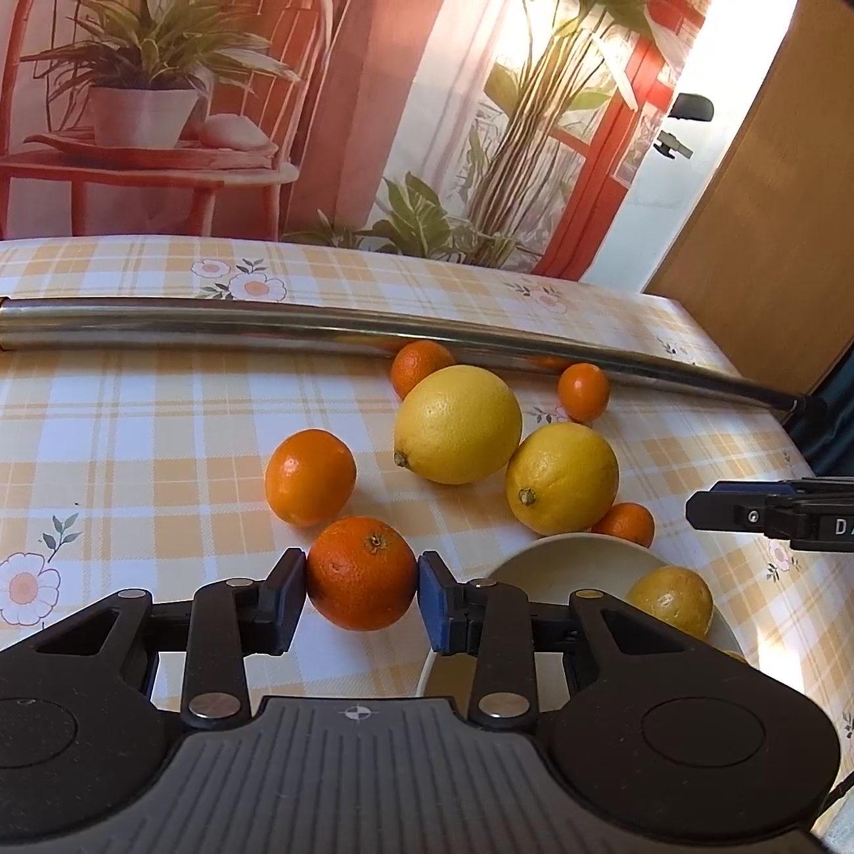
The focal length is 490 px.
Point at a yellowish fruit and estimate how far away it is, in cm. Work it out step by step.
Position in the image: (457, 428)
Edge pixels: (432, 481), (485, 370)
Size in pixels = sqrt((485 - 432)^2 + (481 - 370)^2) = 123 px
True size: about 5.7 cm
Distance = focal length * true size / size in pixels = 490 * 5.7 / 123 = 22.7 cm
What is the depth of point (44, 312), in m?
0.212
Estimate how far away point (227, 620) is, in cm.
8.6
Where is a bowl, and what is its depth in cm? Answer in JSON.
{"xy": [552, 567], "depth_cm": 20.1}
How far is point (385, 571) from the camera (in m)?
0.140
